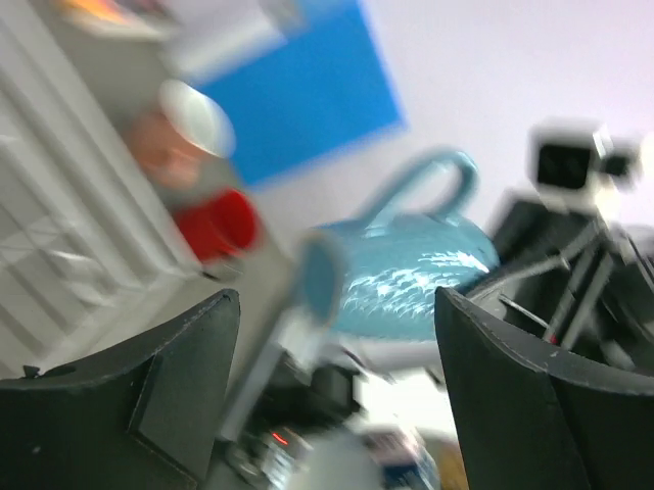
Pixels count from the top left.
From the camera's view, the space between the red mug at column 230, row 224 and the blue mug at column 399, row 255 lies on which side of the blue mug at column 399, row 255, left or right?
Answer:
Left
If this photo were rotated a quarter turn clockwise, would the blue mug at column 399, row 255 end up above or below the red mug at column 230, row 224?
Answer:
Below
